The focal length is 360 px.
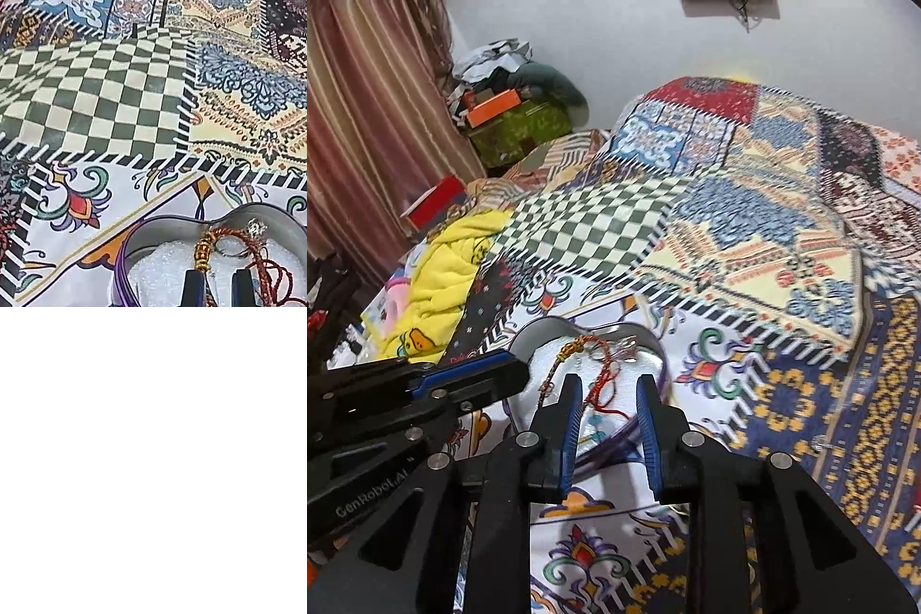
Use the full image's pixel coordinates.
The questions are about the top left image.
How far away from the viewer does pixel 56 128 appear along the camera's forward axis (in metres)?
0.227

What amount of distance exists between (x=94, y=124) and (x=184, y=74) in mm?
79

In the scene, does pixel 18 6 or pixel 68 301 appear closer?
pixel 68 301

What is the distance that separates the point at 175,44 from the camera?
314mm

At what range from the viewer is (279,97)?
272 mm

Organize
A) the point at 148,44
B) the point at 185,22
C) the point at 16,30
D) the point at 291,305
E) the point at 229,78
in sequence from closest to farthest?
the point at 291,305
the point at 229,78
the point at 148,44
the point at 16,30
the point at 185,22

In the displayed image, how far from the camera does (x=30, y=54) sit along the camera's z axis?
0.962 feet

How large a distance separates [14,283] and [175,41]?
0.804 ft

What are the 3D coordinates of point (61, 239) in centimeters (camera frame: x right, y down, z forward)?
(-4.9, 4.4, 17.9)

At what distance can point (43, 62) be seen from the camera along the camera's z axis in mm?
287

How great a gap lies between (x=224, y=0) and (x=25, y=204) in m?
0.527

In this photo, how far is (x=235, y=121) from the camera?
0.794 feet

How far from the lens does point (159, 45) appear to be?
30.3 centimetres

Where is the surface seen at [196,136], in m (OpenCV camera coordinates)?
(0.028, -0.011, 0.234)

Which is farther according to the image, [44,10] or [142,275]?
[44,10]

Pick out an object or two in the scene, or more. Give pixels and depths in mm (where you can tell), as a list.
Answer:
- braided thread bracelet [202, 257]
- heart-shaped tin [128, 248]: 153 mm
- patchwork bedspread [82, 109]: 235 mm

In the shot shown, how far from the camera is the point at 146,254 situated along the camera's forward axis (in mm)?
161

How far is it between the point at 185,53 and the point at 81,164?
0.486ft
